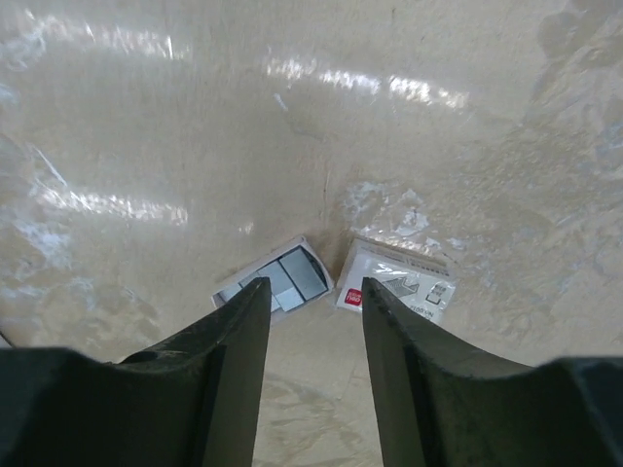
Of the spot at pixel [486, 35] and the spot at pixel [6, 283], the one farther from the camera is the spot at pixel [6, 283].
The distance from the camera to the spot at pixel [533, 249] is 205 mm.
The spot at pixel [561, 256] is at a depth of 207 mm.
The range from the camera to the spot at pixel [454, 110] is 180 mm.
Of the spot at pixel [208, 35] and the spot at pixel [282, 416], the camera is closer to the spot at pixel [208, 35].
